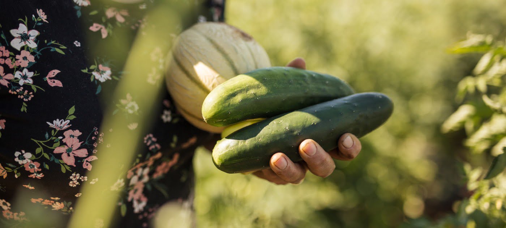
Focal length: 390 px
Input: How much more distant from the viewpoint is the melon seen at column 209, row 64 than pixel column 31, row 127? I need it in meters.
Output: Looks like 0.078 meters.
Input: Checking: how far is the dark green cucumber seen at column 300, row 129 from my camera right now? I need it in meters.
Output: Roughly 0.383 meters.
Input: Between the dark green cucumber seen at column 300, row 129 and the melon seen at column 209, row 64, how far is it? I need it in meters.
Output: About 0.117 meters apart.
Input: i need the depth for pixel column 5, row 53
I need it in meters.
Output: It's roughly 0.321 meters from the lens.
